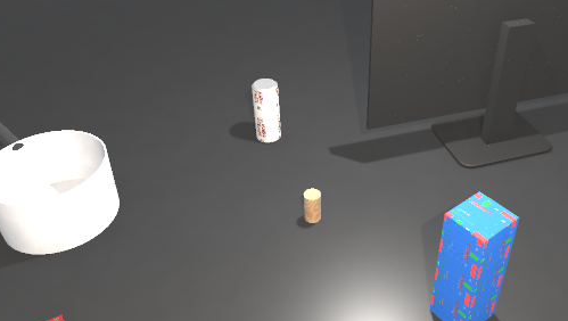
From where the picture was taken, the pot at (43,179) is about one thousand one hundred millimetres away.
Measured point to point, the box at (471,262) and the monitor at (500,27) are five hundred seven millimetres apart.
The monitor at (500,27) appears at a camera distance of nine hundred eighty-four millimetres.
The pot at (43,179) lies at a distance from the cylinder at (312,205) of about five hundred twenty-three millimetres.
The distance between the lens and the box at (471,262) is six hundred ninety-six millimetres.
